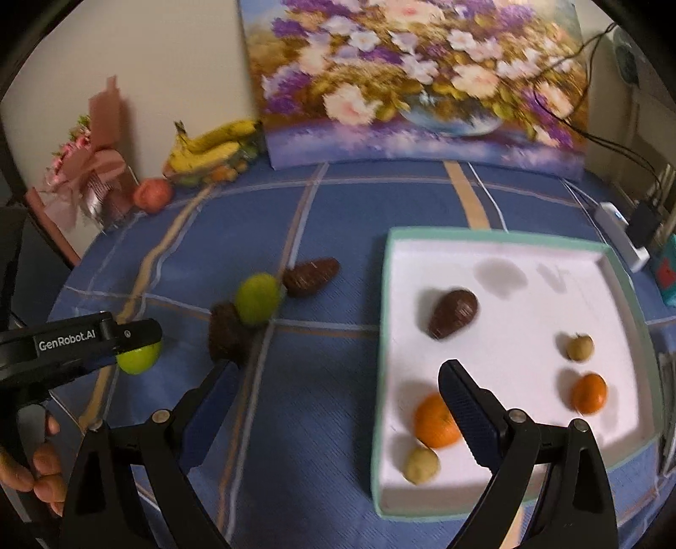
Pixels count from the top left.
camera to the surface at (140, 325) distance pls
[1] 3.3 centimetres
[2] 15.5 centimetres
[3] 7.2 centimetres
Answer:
2
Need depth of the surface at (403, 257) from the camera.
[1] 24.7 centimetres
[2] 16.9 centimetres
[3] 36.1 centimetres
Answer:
1
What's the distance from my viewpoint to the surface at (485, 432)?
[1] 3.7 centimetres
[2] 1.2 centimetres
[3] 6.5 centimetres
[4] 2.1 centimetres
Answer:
3
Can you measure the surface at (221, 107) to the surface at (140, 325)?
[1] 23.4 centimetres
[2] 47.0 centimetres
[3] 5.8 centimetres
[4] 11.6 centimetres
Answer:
2
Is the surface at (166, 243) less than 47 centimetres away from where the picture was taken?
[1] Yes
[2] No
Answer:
1
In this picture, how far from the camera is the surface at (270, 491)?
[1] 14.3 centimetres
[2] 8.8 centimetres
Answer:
1
